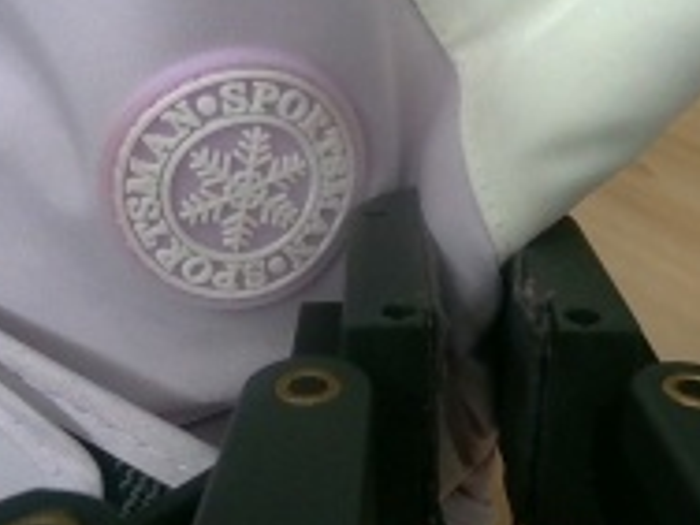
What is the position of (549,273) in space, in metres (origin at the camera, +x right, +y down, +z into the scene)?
(0.021, 0.001, 0.085)

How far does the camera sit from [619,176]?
0.943ft

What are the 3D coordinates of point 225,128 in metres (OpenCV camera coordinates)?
(-0.013, -0.014, 0.082)

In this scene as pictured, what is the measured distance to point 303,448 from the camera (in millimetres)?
62

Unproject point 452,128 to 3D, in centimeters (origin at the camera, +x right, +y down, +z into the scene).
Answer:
(1.1, -1.5, 8.8)

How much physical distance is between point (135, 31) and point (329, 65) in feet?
0.063

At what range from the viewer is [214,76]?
0.262 feet

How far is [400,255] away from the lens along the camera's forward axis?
84mm

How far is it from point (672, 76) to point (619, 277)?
197 mm

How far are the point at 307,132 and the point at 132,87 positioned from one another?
1.8 cm

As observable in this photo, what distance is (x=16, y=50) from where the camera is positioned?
0.080 metres

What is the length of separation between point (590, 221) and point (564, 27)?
0.207 meters

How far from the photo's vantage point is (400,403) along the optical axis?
0.077 m

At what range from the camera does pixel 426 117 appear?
0.089m

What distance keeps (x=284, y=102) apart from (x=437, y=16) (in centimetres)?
1.9

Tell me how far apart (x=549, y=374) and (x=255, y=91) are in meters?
0.040

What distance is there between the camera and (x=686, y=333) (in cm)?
25.6

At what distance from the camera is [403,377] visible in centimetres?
7.6
